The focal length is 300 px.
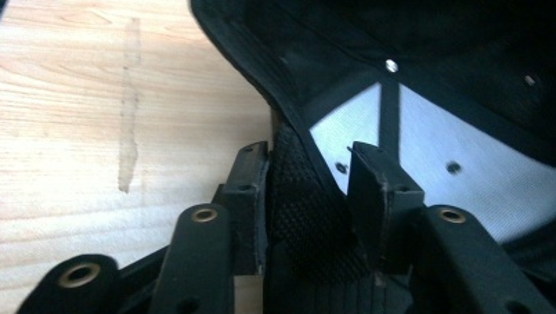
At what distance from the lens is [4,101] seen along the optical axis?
0.17 metres

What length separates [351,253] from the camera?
102mm

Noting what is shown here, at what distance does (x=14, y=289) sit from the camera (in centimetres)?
12.0

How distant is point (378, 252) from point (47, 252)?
0.449ft

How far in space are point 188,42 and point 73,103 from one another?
9.2 cm

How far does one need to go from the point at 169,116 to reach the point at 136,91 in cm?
2.8

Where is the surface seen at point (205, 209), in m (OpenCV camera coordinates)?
(-0.018, 0.013, 0.074)

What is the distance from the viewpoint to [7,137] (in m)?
0.15

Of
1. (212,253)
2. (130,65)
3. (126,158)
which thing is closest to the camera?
(212,253)

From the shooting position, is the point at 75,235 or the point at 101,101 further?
the point at 101,101

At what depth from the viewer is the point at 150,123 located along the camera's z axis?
17.9 centimetres

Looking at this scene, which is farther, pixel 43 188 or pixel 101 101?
pixel 101 101

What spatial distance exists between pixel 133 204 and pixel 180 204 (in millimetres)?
22

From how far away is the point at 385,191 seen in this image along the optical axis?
76 mm

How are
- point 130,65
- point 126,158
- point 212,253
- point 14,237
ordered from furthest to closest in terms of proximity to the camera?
point 130,65, point 126,158, point 14,237, point 212,253

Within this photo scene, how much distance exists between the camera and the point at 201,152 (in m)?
0.18

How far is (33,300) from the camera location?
0.05 metres

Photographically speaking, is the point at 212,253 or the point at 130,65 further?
the point at 130,65

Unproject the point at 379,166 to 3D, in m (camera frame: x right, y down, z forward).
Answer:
(0.030, 0.003, 0.088)

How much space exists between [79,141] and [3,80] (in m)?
0.06

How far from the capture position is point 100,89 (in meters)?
0.18

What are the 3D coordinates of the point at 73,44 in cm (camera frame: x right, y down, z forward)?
(-13.6, -7.4, 20.0)
